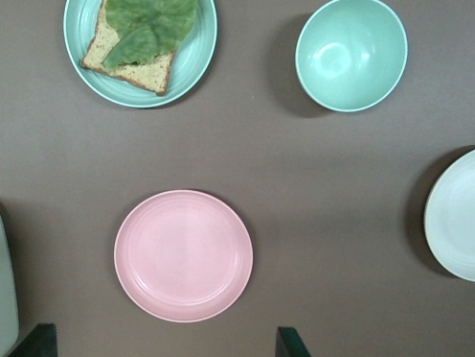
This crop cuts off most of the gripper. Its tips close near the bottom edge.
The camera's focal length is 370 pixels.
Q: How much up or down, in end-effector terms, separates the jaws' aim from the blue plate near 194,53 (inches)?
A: 9.3 inches up
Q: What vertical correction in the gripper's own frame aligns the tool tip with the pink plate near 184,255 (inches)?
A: 1.7 inches down
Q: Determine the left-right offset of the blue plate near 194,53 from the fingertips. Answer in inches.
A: 0.6 inches right
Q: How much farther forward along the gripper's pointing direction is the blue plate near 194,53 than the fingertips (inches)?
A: 13.7 inches
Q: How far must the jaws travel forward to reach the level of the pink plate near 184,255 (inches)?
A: 15.2 inches
